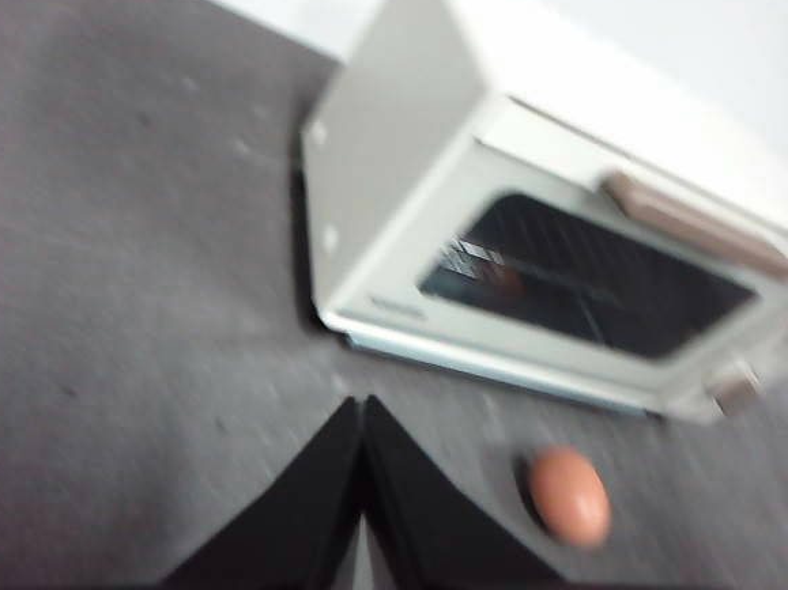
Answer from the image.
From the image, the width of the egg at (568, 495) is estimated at 45 millimeters.
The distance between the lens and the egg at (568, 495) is 376 millimeters.
